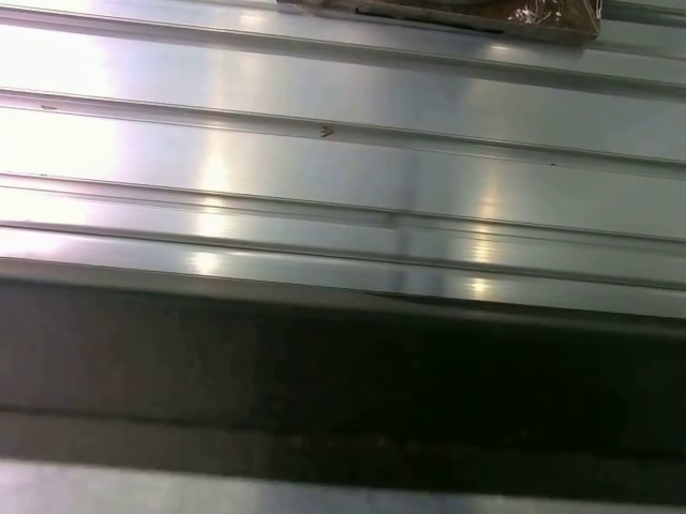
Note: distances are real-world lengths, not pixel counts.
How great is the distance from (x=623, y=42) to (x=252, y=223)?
21.1 cm

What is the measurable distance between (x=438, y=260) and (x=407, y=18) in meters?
0.121

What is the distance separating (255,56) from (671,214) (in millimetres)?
225

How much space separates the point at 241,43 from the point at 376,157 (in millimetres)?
87

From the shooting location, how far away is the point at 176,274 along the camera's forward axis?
0.202m

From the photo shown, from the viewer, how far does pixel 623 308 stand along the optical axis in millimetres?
210

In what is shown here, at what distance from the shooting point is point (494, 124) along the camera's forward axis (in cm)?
21.3

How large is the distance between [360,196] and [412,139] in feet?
0.127

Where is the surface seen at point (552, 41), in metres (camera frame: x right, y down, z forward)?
(0.107, -0.112, 0.213)

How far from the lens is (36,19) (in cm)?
20.3

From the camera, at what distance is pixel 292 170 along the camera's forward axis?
0.210m

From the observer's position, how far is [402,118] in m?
0.211

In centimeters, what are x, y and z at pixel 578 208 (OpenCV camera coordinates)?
(12.1, -2.7, 21.4)

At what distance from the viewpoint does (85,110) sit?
0.674 feet

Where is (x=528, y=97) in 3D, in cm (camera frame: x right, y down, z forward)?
(9.6, -8.3, 21.5)

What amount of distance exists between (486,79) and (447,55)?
23 mm

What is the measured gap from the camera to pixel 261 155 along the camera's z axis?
0.209 meters

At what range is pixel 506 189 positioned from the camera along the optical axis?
8.39 inches
